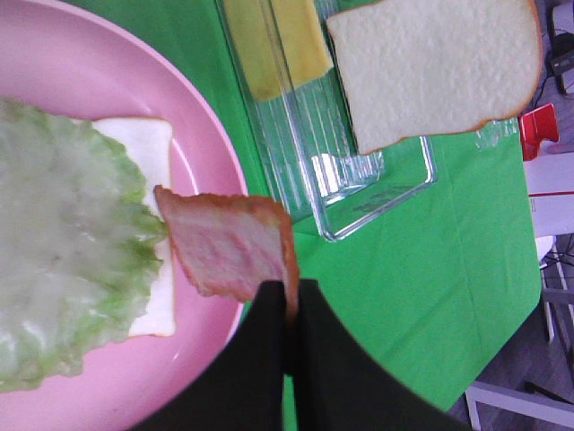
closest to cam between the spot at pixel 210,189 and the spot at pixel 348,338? spot at pixel 348,338
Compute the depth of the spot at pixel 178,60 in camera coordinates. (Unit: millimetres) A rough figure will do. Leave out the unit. 257
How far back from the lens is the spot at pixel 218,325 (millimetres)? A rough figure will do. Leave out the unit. 234
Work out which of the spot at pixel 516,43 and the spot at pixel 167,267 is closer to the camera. spot at pixel 167,267
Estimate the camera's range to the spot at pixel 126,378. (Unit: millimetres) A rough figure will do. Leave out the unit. 218
